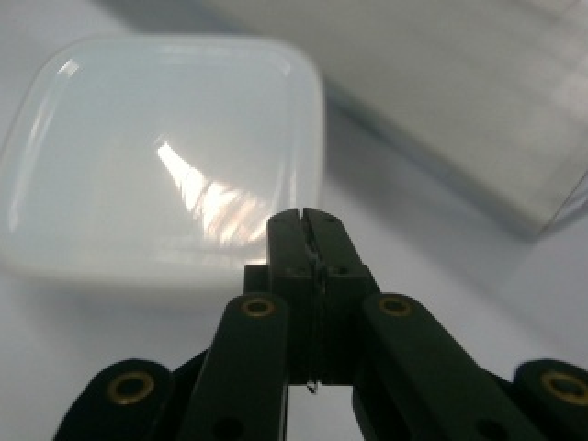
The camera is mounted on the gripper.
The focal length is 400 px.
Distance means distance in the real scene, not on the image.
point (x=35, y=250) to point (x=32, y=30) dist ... 8.5 inches
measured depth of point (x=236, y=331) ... 2.6 inches
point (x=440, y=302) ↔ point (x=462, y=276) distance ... 0.7 inches
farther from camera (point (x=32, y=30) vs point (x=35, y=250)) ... Point (x=32, y=30)
